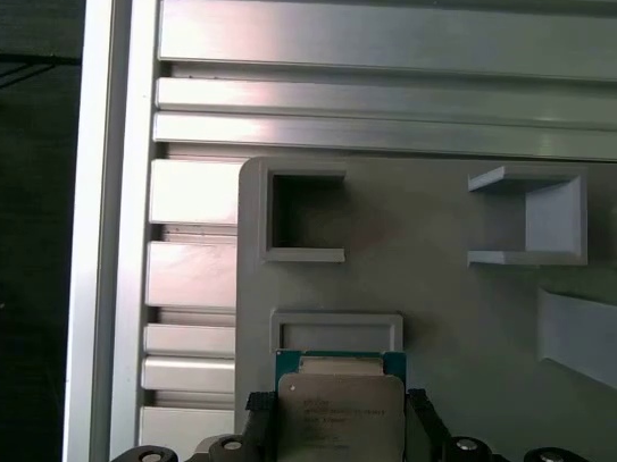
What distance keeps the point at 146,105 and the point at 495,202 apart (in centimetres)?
17.4

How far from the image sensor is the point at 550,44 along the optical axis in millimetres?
219

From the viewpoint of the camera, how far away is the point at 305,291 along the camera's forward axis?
209mm

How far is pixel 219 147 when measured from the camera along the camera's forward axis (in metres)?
0.222

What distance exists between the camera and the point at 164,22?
22.0 cm

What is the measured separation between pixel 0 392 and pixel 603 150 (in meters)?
1.273

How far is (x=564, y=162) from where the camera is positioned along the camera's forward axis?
214mm

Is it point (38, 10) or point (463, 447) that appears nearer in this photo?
point (463, 447)

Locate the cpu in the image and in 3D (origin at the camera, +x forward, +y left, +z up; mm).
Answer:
[336,426], at (149, -9, -65)

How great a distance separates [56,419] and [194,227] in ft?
3.550

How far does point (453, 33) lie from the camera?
21.9 cm

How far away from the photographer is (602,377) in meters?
0.167

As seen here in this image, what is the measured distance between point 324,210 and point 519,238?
0.093 meters

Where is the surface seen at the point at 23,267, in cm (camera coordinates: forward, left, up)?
(106.7, 67.7, -8.6)

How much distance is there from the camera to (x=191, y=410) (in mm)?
215

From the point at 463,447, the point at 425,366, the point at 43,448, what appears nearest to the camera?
the point at 463,447

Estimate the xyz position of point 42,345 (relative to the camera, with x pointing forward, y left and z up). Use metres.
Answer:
(1.056, 0.625, -0.270)

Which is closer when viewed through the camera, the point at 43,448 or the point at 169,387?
the point at 169,387
